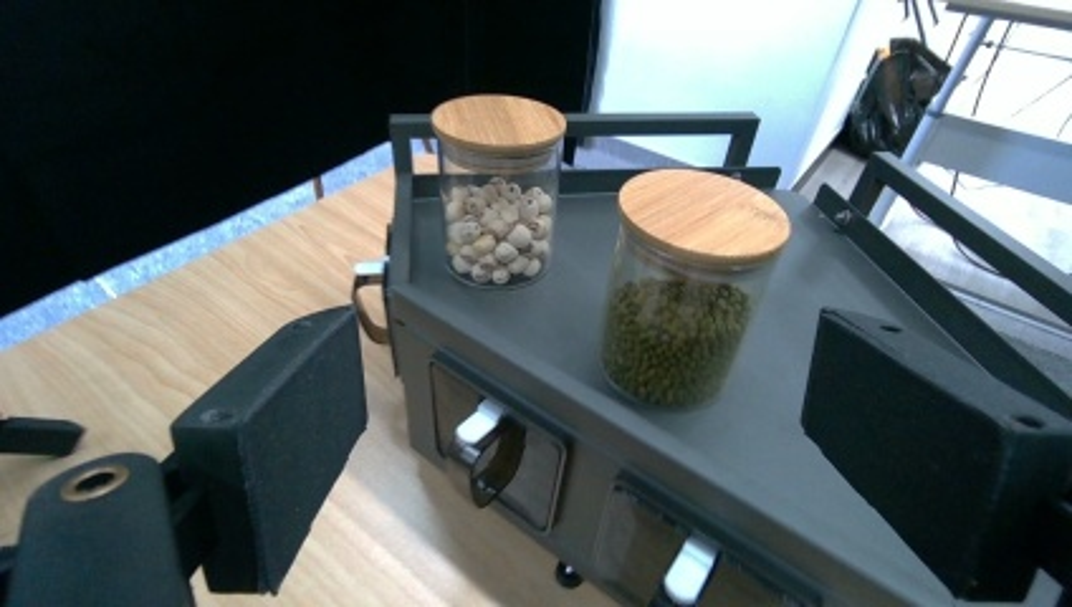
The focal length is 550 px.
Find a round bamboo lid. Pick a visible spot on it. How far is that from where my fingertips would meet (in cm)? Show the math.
Where the fingertips would meet: pixel (578, 335), depth ≈ 11.2 cm
Round bamboo lid: pixel (699, 213), depth ≈ 21.4 cm
Ahead = object depth - fingertip depth = 21.4 - 11.2 = 10.2 cm
Right of the fingertips ≈ 5.5 cm
Down from the fingertips ≈ -4.1 cm
Total distance = √(ahead² + right² + down²) = √(10.2² + 5.5² + (-4.1)²) = 12.3 cm
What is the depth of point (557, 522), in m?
0.284
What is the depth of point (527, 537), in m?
0.333
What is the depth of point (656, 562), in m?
0.235
